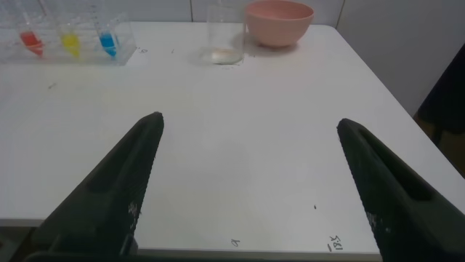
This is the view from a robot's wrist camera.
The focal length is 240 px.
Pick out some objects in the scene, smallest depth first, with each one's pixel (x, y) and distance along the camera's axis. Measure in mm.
1. clear glass beaker: [225, 24], 427 mm
2. pink bowl: [275, 23], 452 mm

